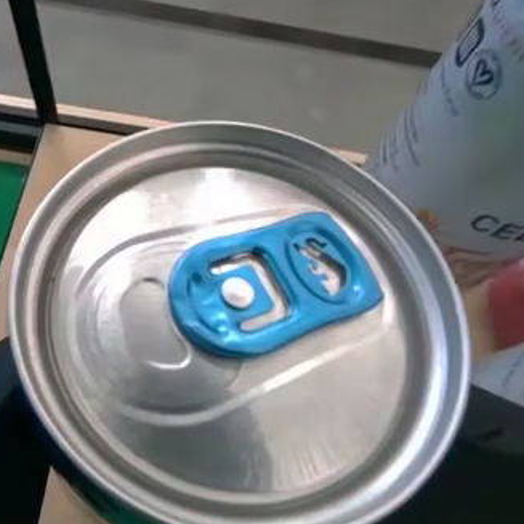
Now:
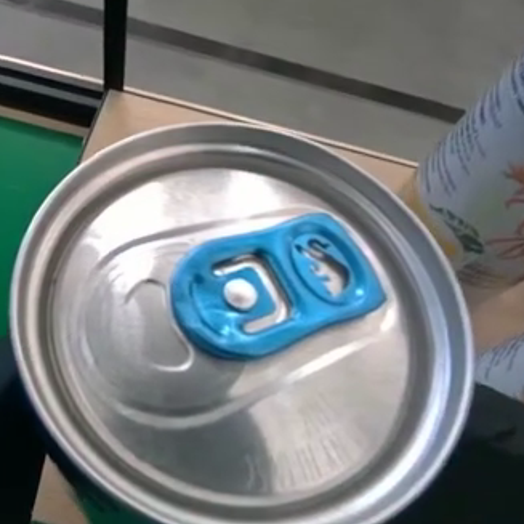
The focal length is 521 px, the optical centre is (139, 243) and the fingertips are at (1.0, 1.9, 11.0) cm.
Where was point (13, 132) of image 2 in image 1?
out of view
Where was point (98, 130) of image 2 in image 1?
[39, 163]
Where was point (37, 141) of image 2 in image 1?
out of view
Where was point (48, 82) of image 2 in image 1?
out of view
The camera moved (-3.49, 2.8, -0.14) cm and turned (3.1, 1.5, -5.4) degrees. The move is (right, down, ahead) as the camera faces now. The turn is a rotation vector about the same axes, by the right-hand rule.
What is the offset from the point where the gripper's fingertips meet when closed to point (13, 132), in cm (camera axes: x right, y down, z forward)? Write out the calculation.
In image 1: out of view, so can't triangulate
Depth ≈ 31.3 cm
Right of the camera = (x - centre x) · depth / focal length = (13 - 139) · 31.3 / 521 = -7.6 cm
Down from the camera = (y - centre y) · depth / focal length = (132 - 243) · 31.3 / 521 = -6.7 cm
From the fingertips = (right, down, depth) - fingertips = (-7.6, -6.7, 31.3) - (1.0, 1.9, 11.0) = (-8.6, -8.6, 20.3) cm
Would the fingertips close on that exact spot? no
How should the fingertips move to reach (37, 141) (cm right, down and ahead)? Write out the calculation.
In image 1: out of view, so can't triangulate
Depth ≈ 31.1 cm
Right of the camera = (x - centre x) · depth / focal length = (37 - 139) · 31.1 / 521 = -6.1 cm
Down from the camera = (y - centre y) · depth / focal length = (141 - 243) · 31.1 / 521 = -6.1 cm
From the fingertips = (right, down, depth) - fingertips = (-6.1, -6.1, 31.1) - (1.0, 1.9, 11.0) = (-7.1, -8.0, 20.1) cm
Would the fingertips close on that exact spot? no
